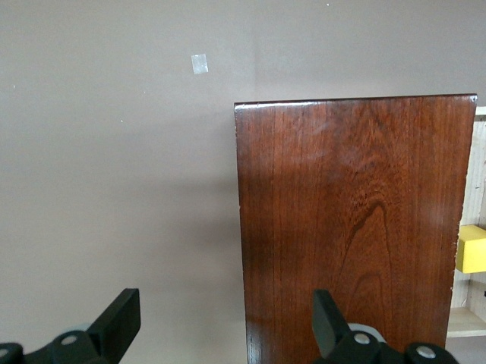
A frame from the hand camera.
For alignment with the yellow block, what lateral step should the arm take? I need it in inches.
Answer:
12.4 right
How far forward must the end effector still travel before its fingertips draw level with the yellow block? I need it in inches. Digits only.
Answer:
8.9
